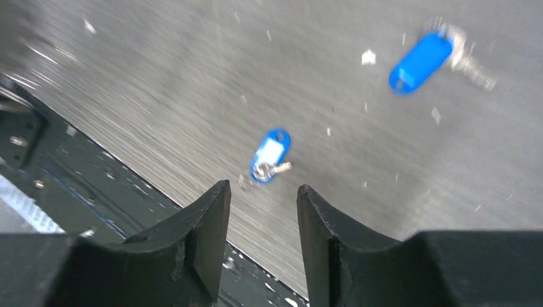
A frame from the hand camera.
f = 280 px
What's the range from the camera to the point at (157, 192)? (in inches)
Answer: 10.5 in
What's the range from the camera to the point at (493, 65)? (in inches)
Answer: 7.4 in
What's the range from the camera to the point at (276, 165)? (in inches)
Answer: 9.1 in
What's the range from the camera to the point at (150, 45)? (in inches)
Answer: 10.5 in
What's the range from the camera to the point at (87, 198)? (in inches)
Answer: 11.4 in
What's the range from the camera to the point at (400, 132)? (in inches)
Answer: 8.1 in
